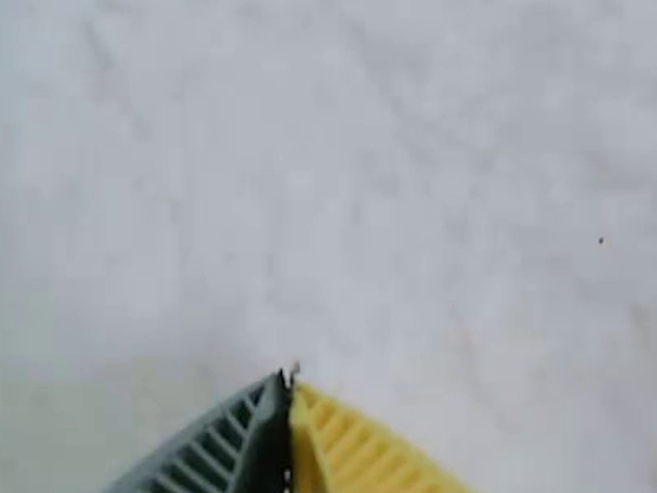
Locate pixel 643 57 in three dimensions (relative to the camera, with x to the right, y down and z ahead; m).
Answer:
(0.064, -0.038, 0.151)

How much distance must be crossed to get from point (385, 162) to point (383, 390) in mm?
47

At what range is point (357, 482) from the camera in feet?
0.345

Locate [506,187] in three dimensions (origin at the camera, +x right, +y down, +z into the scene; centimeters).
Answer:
(3.6, -1.2, 14.7)

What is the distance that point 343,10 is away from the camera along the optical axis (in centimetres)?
16.0

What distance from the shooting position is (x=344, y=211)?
0.496 ft

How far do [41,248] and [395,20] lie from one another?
0.291 ft

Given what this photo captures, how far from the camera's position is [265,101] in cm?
15.8

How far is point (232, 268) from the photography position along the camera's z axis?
15.1 cm

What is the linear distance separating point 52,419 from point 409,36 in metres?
0.108

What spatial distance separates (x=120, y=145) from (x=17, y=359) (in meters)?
0.049

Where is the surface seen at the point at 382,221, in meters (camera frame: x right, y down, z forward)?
(0.011, -0.005, 0.150)

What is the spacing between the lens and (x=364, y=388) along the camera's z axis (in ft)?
0.470

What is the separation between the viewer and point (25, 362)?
15.0cm

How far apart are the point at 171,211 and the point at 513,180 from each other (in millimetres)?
71

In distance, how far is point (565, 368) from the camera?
0.139 m

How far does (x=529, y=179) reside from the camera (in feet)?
0.483

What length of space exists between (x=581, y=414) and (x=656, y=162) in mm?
52
